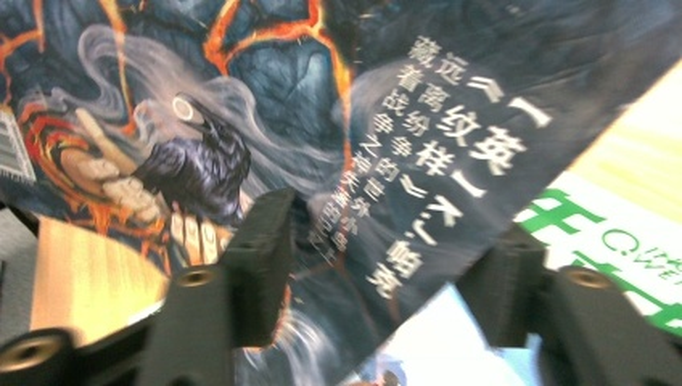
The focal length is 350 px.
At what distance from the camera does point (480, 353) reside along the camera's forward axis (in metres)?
0.159

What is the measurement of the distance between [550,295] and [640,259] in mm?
127

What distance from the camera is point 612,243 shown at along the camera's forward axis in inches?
6.44

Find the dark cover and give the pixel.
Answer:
[338, 161]

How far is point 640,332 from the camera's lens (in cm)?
5.5

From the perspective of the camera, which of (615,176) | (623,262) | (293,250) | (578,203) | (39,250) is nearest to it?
(293,250)

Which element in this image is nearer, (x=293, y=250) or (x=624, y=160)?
(x=293, y=250)

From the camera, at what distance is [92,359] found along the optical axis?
60mm

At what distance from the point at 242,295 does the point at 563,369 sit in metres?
0.063

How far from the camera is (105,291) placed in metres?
0.238

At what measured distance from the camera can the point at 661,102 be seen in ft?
0.830

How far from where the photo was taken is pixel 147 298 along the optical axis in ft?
0.737

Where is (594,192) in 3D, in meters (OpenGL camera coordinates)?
(0.138, 0.000, -0.188)

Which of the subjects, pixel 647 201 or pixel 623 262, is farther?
pixel 647 201

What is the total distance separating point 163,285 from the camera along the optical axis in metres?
0.230

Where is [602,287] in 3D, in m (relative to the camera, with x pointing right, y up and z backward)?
(0.050, -0.018, -0.067)

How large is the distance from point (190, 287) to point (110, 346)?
0.017 m
